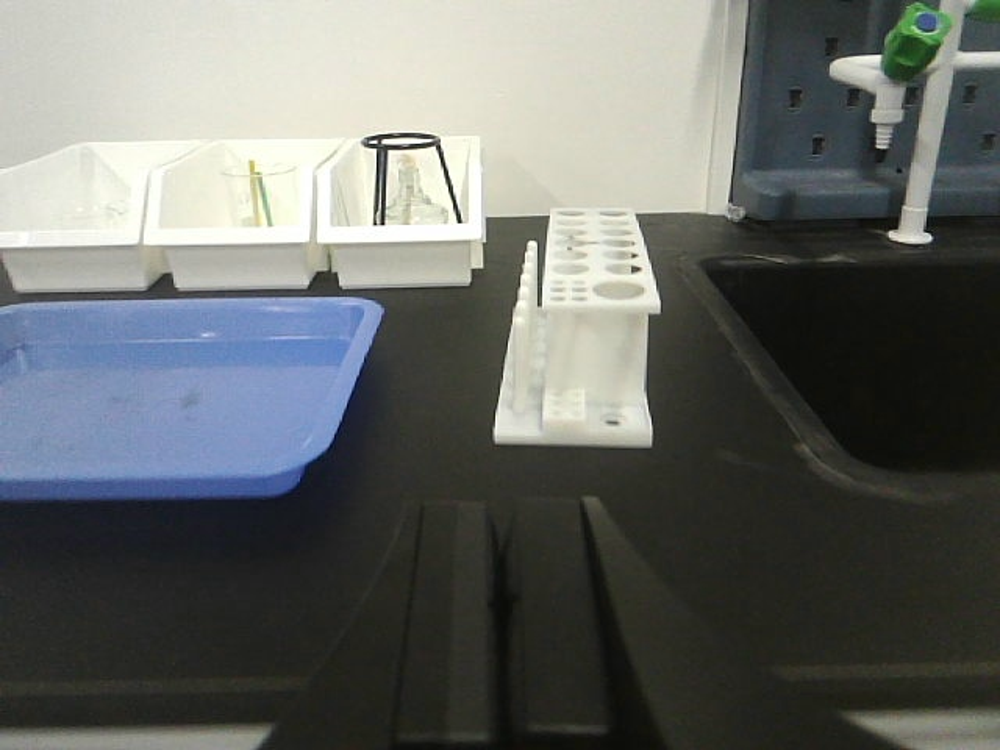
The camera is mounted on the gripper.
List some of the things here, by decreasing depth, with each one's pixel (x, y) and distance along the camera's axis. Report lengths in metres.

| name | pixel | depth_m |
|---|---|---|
| dark blue pegboard | [805, 150] | 0.945 |
| white plastic bin | [228, 214] | 0.890 |
| black sink | [886, 372] | 0.851 |
| white plastic bin | [72, 217] | 0.845 |
| clear glass flask | [411, 205] | 0.819 |
| white plastic bin | [363, 253] | 0.737 |
| white lab faucet | [866, 72] | 0.683 |
| blue tray | [178, 397] | 0.552 |
| white test tube rack | [575, 364] | 0.492 |

